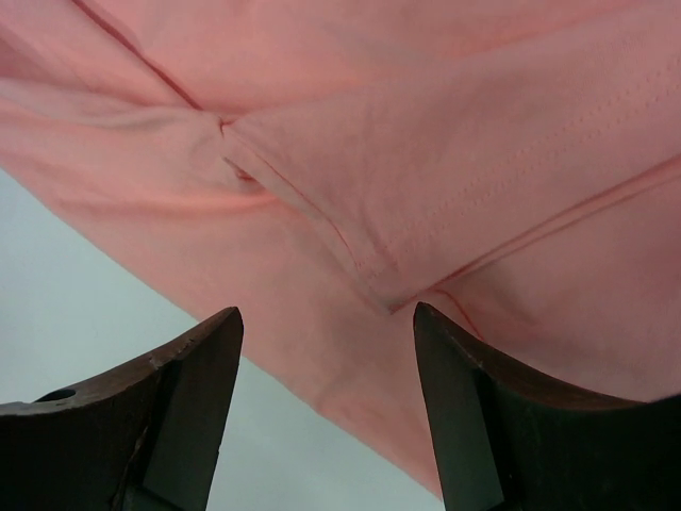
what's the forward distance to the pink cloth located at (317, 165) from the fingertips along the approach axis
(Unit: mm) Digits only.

61

